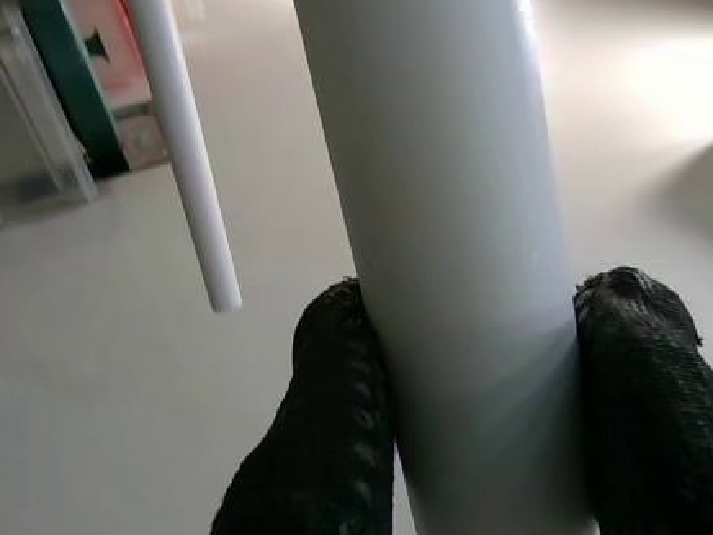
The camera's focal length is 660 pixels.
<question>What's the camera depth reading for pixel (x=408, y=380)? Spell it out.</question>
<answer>Eight centimetres</answer>
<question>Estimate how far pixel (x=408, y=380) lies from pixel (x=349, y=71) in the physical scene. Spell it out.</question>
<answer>Four centimetres</answer>
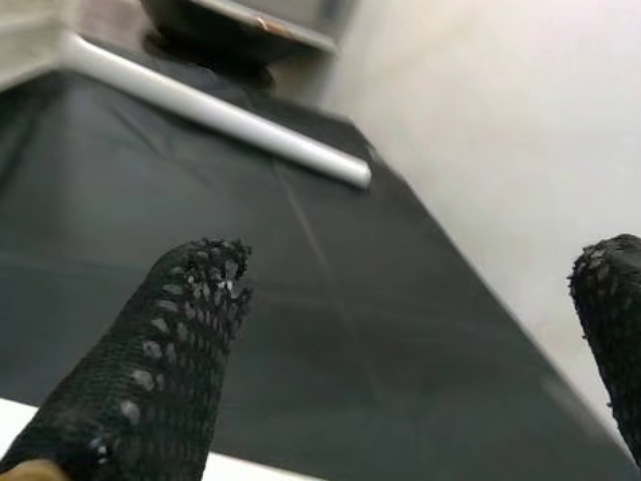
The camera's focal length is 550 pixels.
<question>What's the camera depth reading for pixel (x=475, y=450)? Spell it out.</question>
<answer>Thirty-four centimetres</answer>
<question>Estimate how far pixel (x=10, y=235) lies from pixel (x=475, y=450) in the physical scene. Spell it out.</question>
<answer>Thirty-two centimetres</answer>
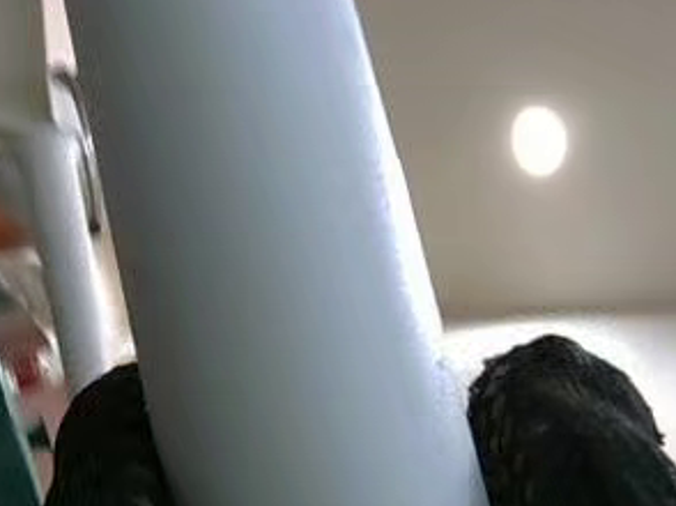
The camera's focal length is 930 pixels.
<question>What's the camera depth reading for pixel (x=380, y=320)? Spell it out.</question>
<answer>Eight centimetres</answer>
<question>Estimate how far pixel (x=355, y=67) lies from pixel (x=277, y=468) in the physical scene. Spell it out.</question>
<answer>Four centimetres</answer>
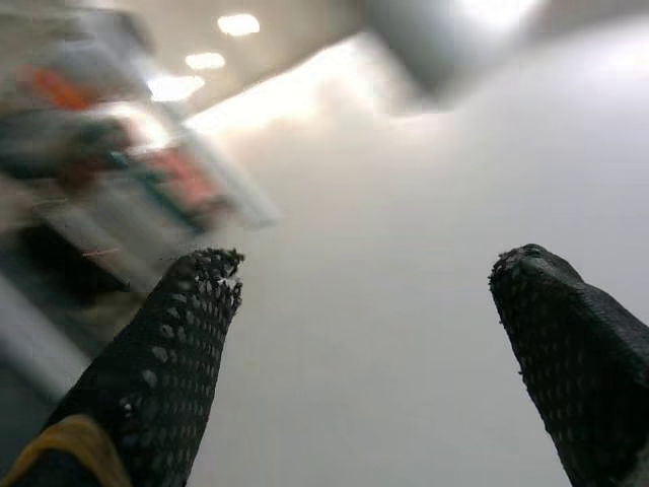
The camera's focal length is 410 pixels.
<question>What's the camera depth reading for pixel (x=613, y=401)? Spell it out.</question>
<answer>Six centimetres</answer>
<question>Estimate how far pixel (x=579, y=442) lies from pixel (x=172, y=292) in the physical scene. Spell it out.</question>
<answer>Seven centimetres</answer>
